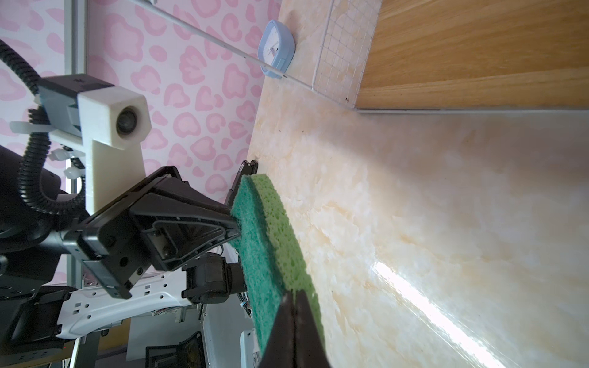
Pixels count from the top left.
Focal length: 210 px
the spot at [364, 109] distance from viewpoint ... 27.2 centimetres
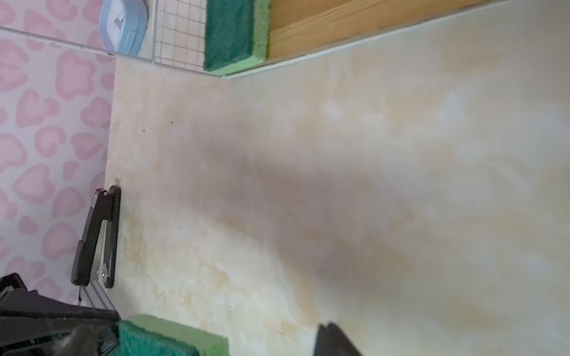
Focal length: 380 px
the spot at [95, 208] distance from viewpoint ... 56.4 centimetres
